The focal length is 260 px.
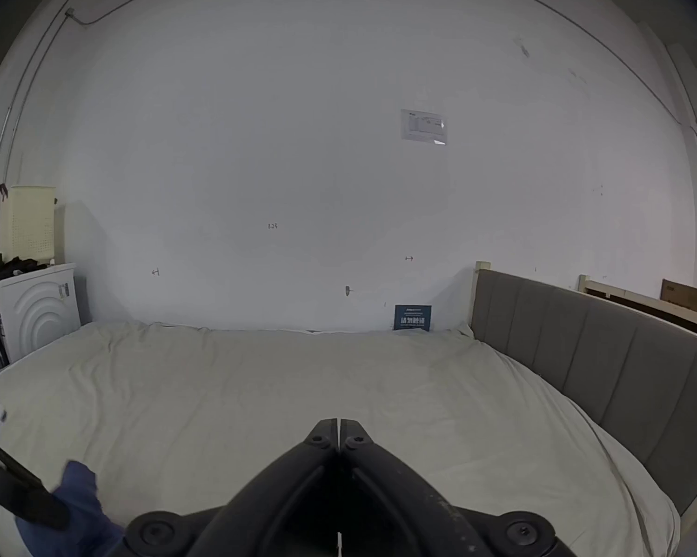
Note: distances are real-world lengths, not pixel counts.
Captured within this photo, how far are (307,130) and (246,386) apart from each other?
1.064 meters

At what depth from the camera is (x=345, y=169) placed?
43.87 inches

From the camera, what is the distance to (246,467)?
1.189ft

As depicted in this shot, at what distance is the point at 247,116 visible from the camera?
3.460 feet

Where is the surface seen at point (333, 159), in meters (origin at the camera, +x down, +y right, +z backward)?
(-0.531, -0.063, -1.106)

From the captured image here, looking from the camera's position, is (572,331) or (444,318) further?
(444,318)

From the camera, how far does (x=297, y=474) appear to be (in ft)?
0.205

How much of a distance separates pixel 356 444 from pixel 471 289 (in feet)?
4.186

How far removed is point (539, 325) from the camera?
2.130 feet

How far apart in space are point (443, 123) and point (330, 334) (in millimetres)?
1133

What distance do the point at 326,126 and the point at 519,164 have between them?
0.996 meters

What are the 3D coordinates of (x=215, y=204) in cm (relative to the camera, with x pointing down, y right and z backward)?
(-35.7, -61.2, -110.1)

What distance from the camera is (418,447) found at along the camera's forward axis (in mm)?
432

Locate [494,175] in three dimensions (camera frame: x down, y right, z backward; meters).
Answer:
(-0.535, 0.725, -1.142)

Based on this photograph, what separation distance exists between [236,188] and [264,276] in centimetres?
42.8

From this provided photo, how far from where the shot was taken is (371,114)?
3.557 feet

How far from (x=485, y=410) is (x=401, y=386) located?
234mm

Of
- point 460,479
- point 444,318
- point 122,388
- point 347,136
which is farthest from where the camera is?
point 444,318

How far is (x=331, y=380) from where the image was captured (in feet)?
2.293

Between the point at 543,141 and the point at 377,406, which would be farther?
the point at 543,141

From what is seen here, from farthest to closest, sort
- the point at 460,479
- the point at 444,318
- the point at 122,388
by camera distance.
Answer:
the point at 444,318, the point at 122,388, the point at 460,479

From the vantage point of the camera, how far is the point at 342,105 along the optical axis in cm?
107.2
